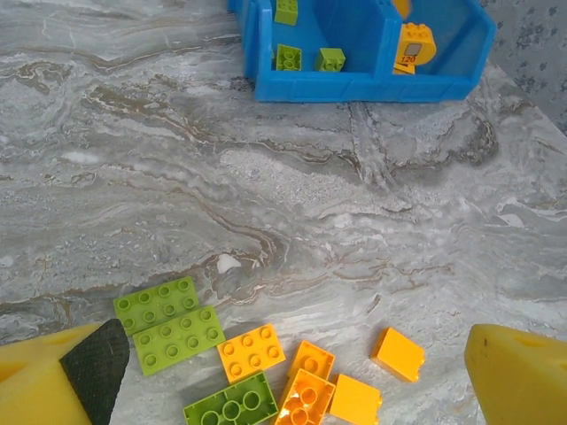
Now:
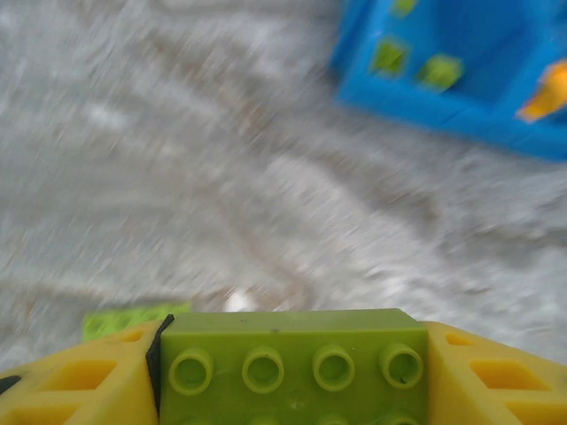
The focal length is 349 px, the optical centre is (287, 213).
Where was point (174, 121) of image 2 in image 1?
[137, 146]
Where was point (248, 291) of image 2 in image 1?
[231, 253]
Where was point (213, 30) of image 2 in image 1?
[146, 73]
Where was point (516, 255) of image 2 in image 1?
[429, 176]
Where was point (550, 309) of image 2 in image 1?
[467, 207]
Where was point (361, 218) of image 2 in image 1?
[303, 179]
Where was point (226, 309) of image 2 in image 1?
[219, 268]
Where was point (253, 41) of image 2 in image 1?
[180, 73]
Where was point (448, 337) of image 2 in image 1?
on the gripper
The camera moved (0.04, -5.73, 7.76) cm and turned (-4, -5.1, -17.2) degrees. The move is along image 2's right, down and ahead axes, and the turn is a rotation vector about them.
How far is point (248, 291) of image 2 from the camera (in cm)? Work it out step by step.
Same point in image 1: (231, 253)
Lens distortion: small
With the camera's turn undone = (231, 253) rotated by (4, 5.1, 17.2) degrees = (257, 215)
Parallax in y = 215 - 291 = -76 px
Pixels from centre = 215 - 213 = 2 px
Depth = (focal length * move down - pixels from centre * move ahead) / parallax = (349 * (-5.73) - 2 * 7.76) / (-76) = (-1999.77 - 15.52) / (-76) = -2015.29 / (-76) = 26.5 cm
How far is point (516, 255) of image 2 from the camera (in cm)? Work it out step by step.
Same point in image 1: (429, 176)
Lens distortion: small
With the camera's turn undone = (429, 176) rotated by (4, 5.1, 17.2) degrees = (476, 200)
Parallax in y = 200 - 255 = -55 px
Pixels from centre = 200 - 213 = -13 px
Depth = (focal length * move down - pixels from centre * move ahead) / parallax = (349 * (-5.73) - (-13) * 7.76) / (-55) = (-1999.77 - (-100.88)) / (-55) = -1898.89 / (-55) = 34.5 cm
